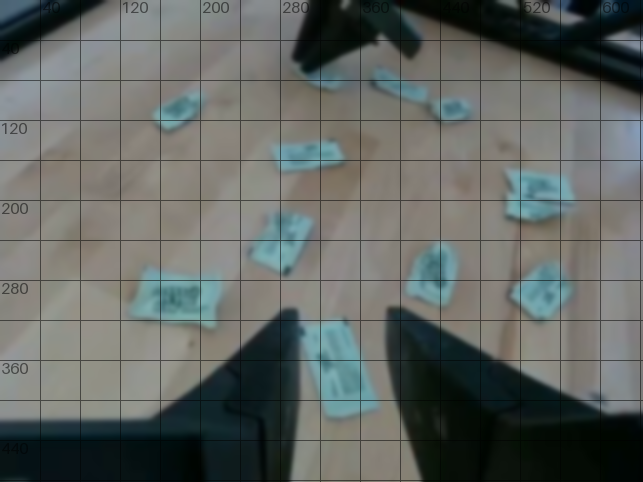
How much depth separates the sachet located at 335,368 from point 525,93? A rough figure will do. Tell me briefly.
By about 0.25 metres.
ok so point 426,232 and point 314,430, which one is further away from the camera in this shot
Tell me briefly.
Point 426,232 is further.
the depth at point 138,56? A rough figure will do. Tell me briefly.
Estimated at 0.43 metres.
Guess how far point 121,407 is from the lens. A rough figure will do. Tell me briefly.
Roughly 0.24 metres from the viewpoint.
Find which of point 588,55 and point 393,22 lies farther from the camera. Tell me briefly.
Point 588,55 is deeper.
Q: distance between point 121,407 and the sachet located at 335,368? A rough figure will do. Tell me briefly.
The distance is about 0.13 metres.
